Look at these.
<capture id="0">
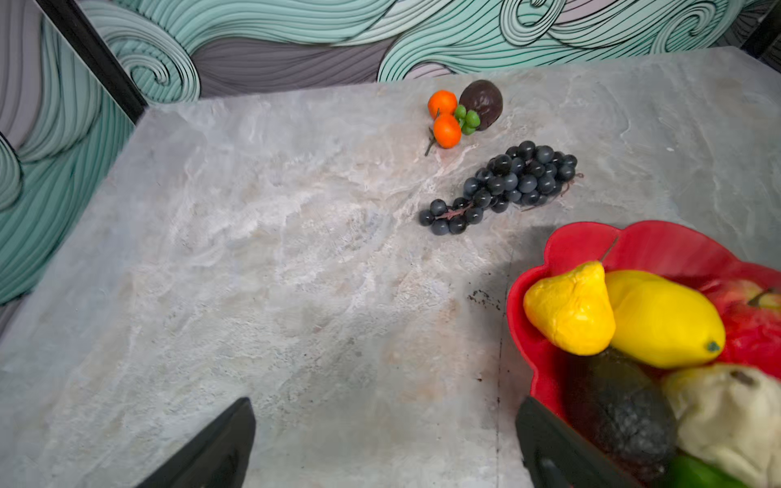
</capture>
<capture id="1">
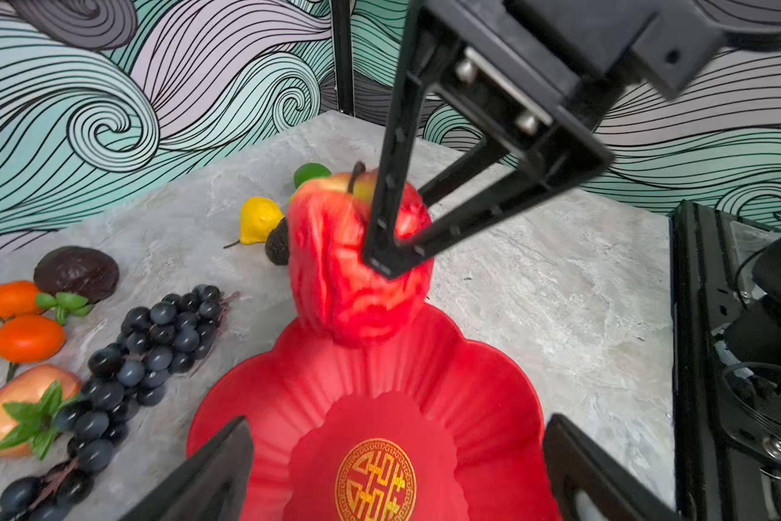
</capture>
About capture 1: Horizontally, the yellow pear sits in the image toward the left.
